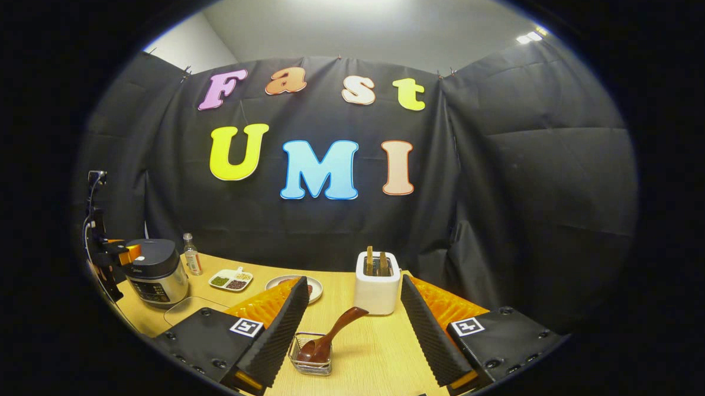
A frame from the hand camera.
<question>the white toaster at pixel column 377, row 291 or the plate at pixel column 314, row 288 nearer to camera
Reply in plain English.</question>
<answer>Looks like the white toaster.</answer>
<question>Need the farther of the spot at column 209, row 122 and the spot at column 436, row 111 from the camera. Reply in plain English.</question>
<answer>That's the spot at column 436, row 111.</answer>
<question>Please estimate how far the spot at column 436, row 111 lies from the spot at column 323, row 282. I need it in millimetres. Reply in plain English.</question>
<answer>roughly 1189 mm</answer>
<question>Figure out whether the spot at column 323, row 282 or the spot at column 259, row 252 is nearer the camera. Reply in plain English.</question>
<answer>Looks like the spot at column 323, row 282.</answer>
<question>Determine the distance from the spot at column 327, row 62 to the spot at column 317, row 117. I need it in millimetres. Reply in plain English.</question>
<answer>Looks like 491 mm.</answer>
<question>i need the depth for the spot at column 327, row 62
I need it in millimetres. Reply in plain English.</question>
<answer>873 mm from the camera.</answer>
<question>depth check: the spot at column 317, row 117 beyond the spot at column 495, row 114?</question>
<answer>yes</answer>
